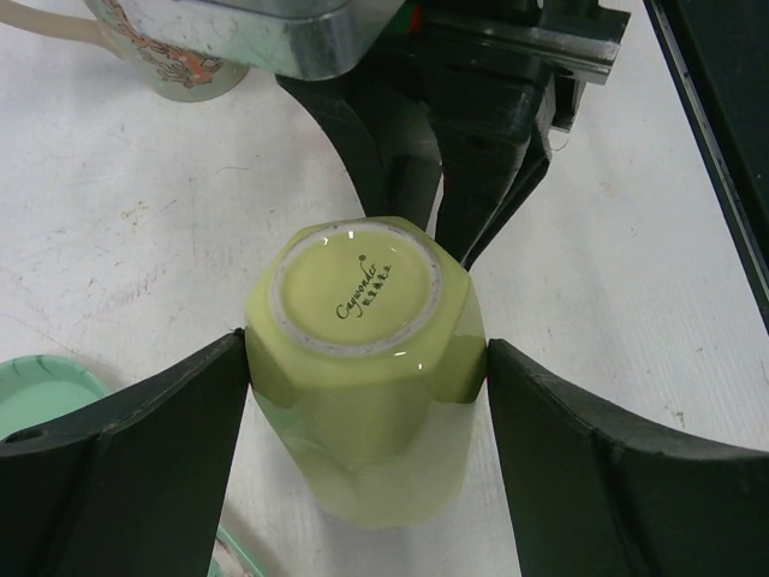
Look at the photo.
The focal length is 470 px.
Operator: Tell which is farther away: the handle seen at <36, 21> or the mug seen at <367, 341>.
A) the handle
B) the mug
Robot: A)
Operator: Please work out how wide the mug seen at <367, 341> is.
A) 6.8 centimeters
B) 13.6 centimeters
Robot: A)
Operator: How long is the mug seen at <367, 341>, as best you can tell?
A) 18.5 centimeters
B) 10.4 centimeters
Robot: B)
